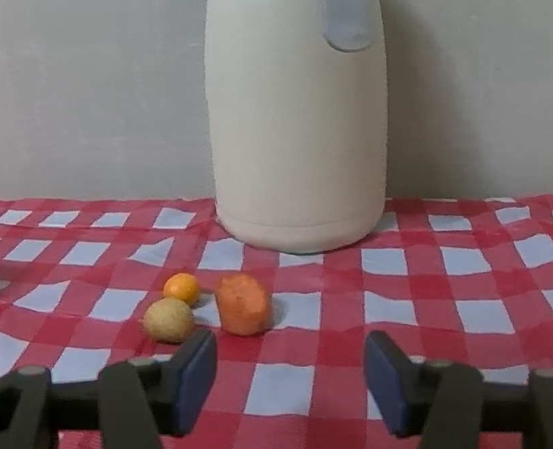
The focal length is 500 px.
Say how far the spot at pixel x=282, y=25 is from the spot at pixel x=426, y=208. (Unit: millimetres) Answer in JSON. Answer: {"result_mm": 200}
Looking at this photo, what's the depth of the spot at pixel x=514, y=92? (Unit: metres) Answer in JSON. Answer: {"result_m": 0.413}
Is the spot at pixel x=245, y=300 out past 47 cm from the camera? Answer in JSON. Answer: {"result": false}
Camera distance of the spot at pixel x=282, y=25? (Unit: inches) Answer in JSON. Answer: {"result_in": 11.2}
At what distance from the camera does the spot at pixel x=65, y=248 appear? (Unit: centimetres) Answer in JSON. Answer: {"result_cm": 37.4}
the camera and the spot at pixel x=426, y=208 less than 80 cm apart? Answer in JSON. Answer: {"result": true}
